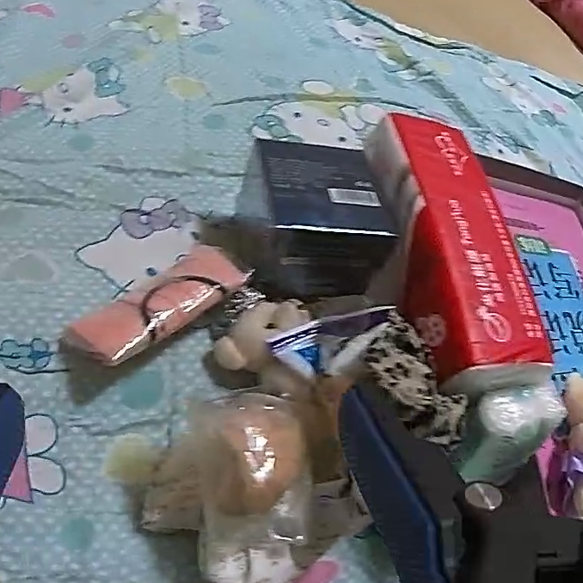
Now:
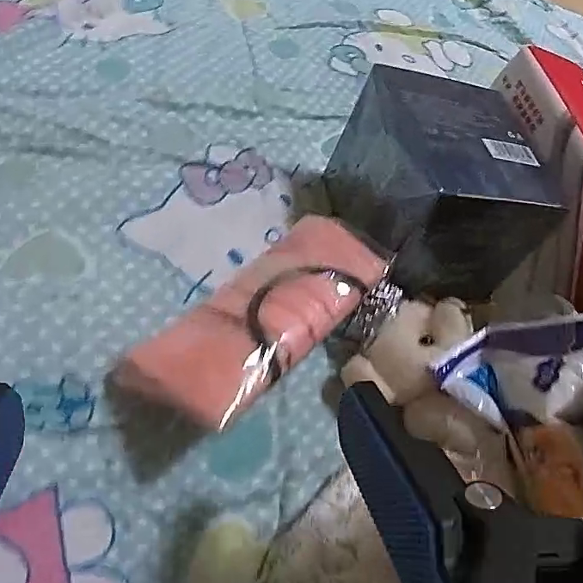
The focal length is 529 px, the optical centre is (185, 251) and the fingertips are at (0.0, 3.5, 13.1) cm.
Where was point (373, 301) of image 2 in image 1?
[236, 300]
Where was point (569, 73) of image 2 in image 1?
[425, 131]
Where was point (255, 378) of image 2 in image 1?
[139, 340]
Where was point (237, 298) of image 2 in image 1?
[139, 294]
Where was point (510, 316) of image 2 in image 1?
[335, 312]
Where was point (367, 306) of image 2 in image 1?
[231, 303]
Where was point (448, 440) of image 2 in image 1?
[278, 390]
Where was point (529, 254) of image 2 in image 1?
[376, 270]
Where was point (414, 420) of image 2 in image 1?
[264, 380]
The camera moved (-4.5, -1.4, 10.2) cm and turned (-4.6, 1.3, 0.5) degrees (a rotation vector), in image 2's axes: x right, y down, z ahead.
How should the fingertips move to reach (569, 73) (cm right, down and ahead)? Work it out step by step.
In image 1: (425, 131)
Lens distortion: too large to triangulate
Depth ≈ 19.7 cm
Right of the camera ≈ 18.8 cm
Down from the camera ≈ -8.7 cm
Offset = (right, down, depth) - fingertips = (18.8, -8.7, 19.7) - (0.0, 3.5, 13.1) = (18.8, -12.2, 6.6) cm
Would the fingertips close on that exact spot? no
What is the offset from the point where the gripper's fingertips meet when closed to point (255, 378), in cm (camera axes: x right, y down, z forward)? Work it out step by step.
In image 1: (139, 340)
Lens distortion: small
Without the rotation = (139, 340) rotated by (4.6, -1.3, -0.5) degrees = (128, 297)
Shift in x = 128 - 255 = -127 px
Pixels from centre = 128 - 185 = -57 px
Depth = (focal length × move right - pixels from centre × move ahead) / shift = (529 × (-4.5) - (-57) × 10.2) / (-127) = (-2380.5 - (-581.4)) / (-127) = -1799.1 / (-127) = 14.2 cm
Right of the camera = (x - centre x) × depth / focal length = (255 - 185) × 14.2 / 529 = 1.9 cm
Down from the camera = (y - centre y) × depth / focal length = (378 - 251) × 14.2 / 529 = 3.4 cm
Offset = (right, down, depth) - fingertips = (1.9, 3.4, 14.2) - (0.0, 3.5, 13.1) = (1.9, -0.1, 1.1) cm
Would the fingertips close on that exact spot? maybe
